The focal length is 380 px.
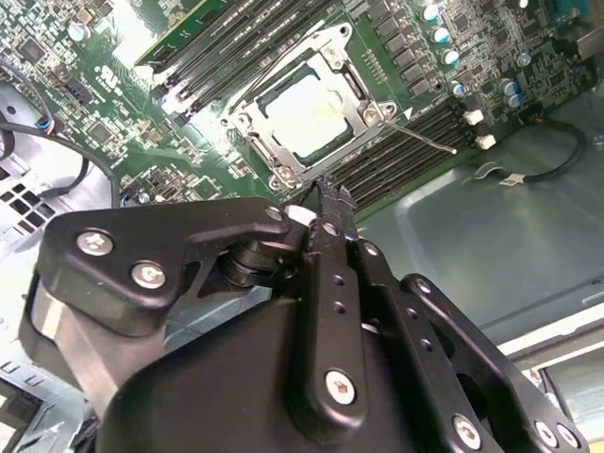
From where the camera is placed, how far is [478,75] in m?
0.232

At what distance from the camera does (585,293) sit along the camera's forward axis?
6.00 inches

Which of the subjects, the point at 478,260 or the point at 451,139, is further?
the point at 451,139

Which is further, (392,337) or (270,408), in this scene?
(392,337)

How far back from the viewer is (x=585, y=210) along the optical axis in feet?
0.595

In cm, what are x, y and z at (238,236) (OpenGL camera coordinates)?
(-1.6, -0.3, -10.0)

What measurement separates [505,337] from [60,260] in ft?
0.524

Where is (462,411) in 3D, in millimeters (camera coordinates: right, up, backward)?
(30, -35, -69)

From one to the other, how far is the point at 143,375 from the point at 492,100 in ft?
0.845

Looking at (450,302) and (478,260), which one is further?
(478,260)

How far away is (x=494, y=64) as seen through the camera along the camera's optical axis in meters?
0.229

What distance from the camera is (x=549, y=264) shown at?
0.570 feet

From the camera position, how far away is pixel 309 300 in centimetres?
8.2

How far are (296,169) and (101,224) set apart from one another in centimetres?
19.3

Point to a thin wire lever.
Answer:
(425, 139)

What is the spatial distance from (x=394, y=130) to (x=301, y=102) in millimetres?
66

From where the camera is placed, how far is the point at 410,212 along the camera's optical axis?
26.7 centimetres

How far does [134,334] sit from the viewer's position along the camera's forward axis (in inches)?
2.66
